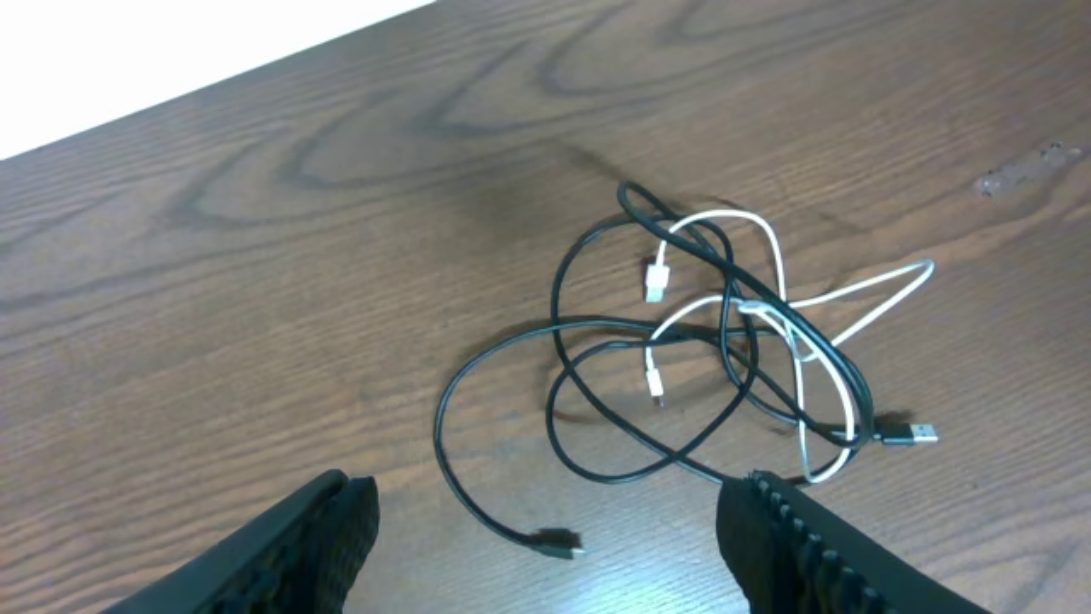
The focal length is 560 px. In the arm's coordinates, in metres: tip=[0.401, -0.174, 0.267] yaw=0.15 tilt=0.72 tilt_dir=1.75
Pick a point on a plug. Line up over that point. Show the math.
Plug: pixel (657, 275)
Where the gripper would land: (558, 468)
Gap right in the image ≈ 0.068 m
Gap up in the image ≈ 0.128 m
Image right, in the arm's axes = (cos(yaw), sin(yaw)) = (cos(0.15), sin(0.15)) = (0.989, 0.149)
Image up, in the arm's axes = (-sin(yaw), cos(yaw)) = (-0.149, 0.989)
Move = gap right × image right + gap up × image up = 0.068 × (0.989, 0.149) + 0.128 × (-0.149, 0.989) = (0.048, 0.137) m
Goal = tip + move = (0.401, -0.174) + (0.048, 0.137) = (0.449, -0.037) m
Length of the move = √(0.048² + 0.137²) = 0.145 m
Already lined up (within 0.02 m)? 0.145 ≥ 0.02, so no
